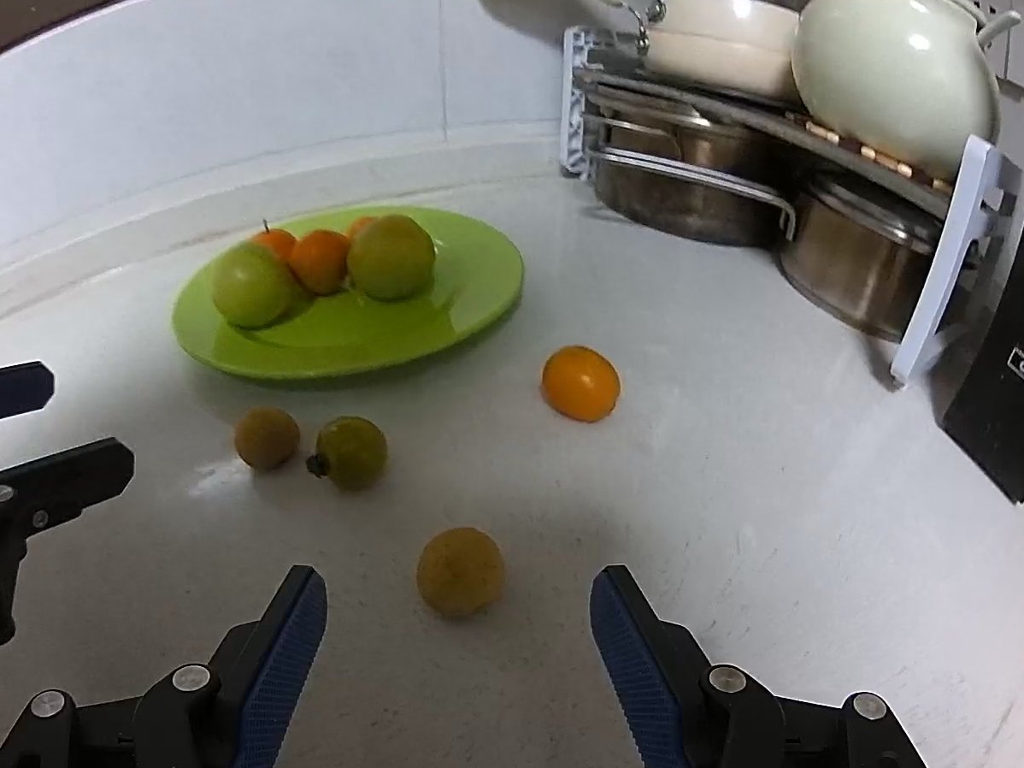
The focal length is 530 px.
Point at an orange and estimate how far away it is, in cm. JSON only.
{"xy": [580, 381], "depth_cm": 21.9}
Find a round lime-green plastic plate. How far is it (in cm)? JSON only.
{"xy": [338, 335], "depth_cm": 28.1}
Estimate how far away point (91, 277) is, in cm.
38.9
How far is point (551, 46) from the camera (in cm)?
42.2
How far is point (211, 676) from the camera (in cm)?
7.2
